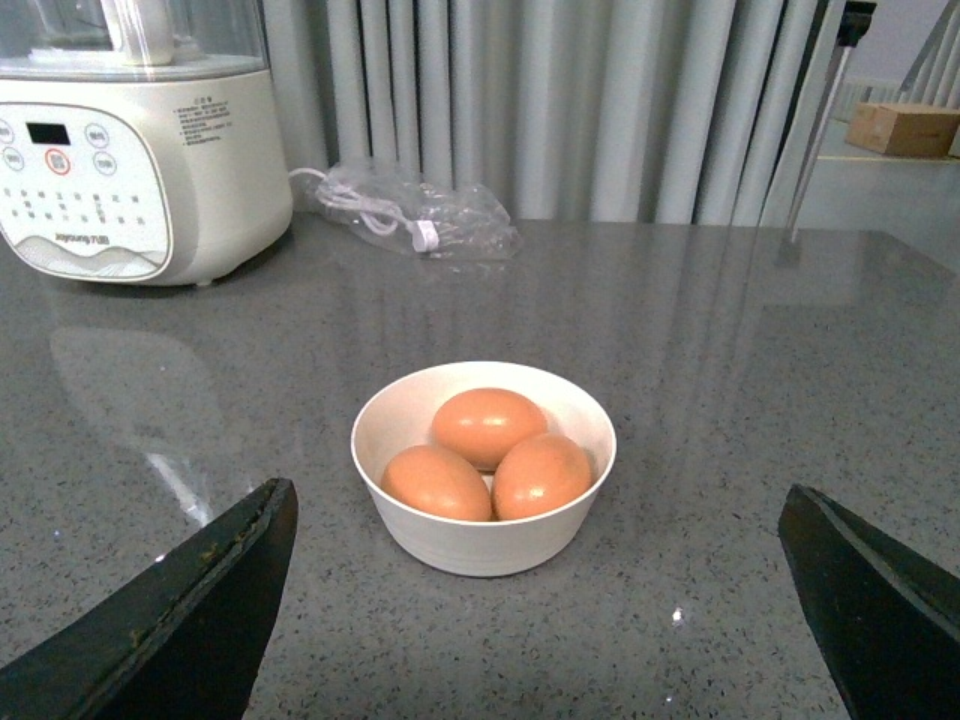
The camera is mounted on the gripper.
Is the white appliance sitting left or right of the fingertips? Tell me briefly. Left, no doubt.
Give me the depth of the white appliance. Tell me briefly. 0.428 metres from the camera.
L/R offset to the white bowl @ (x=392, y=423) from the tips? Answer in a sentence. My estimate is 0.052 metres to the left.
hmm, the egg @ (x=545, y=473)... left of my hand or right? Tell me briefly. Right, no doubt.
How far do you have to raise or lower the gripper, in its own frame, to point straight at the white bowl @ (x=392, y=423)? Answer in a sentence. Shift 0.102 metres down.
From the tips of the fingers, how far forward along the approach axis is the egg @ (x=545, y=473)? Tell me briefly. Approx. 0.121 metres.
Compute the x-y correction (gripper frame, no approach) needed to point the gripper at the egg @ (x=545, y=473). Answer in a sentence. Shift 0.019 metres to the right and 0.095 metres down.
